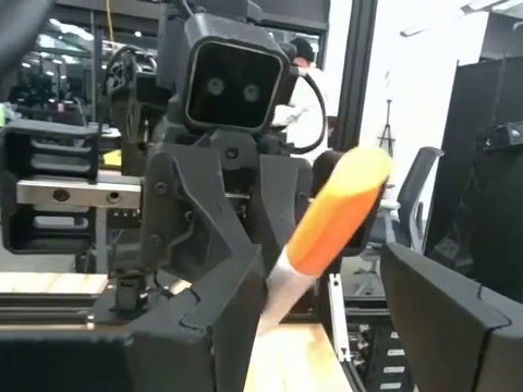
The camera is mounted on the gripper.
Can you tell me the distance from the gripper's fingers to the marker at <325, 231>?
Approximately 0.017 m.
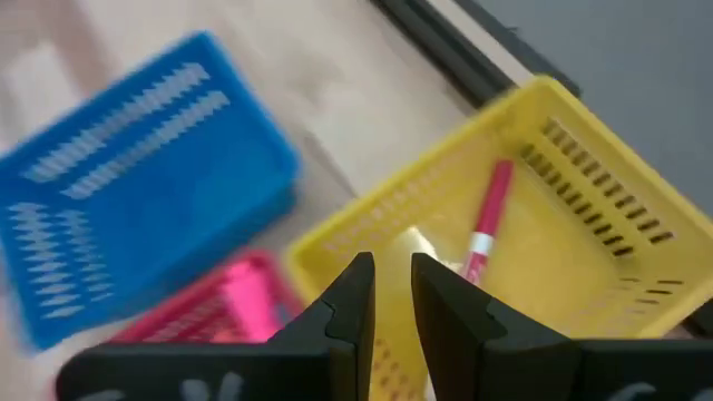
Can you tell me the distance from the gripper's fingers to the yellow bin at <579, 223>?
Approximately 0.141 m.
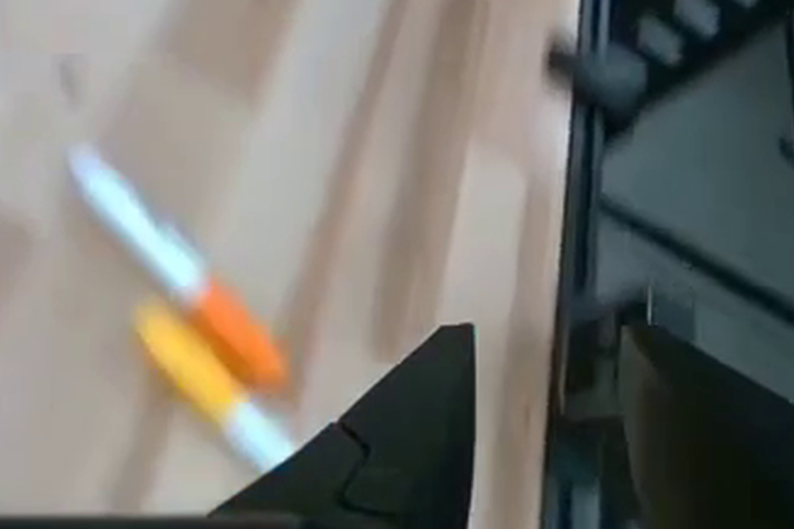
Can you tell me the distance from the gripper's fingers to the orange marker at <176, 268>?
Approximately 0.159 m.
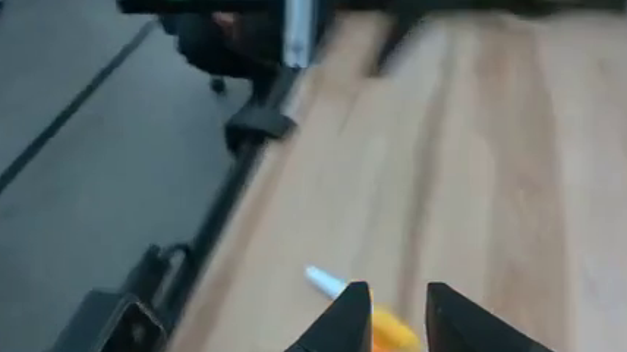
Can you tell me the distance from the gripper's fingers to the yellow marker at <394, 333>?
Approximately 0.166 m.
